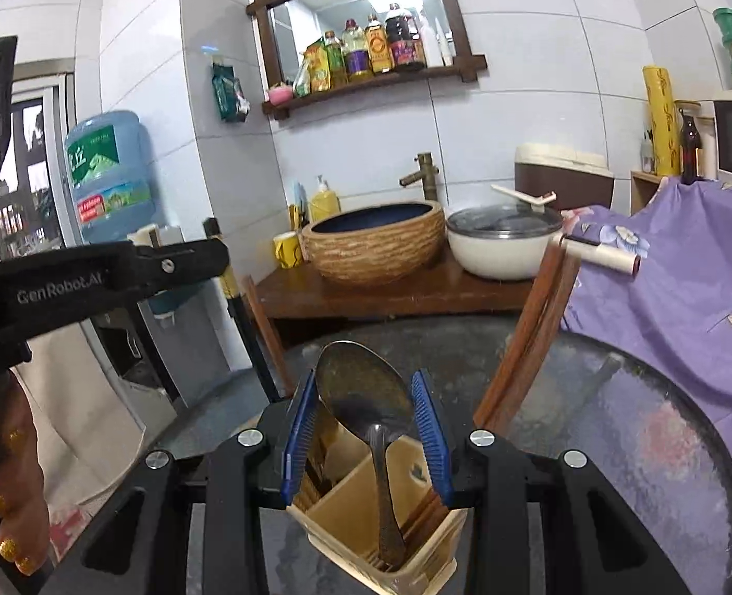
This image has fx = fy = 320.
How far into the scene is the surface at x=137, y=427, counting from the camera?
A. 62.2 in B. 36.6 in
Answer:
B
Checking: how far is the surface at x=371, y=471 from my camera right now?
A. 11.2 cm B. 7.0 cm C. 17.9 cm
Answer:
C
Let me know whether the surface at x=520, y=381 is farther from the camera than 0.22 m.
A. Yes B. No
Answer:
B
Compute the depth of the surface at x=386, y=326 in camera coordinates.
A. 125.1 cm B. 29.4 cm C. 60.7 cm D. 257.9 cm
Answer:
C
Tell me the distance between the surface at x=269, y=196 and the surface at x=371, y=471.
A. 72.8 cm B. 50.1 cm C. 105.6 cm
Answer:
C
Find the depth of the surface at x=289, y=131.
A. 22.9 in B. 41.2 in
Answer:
B
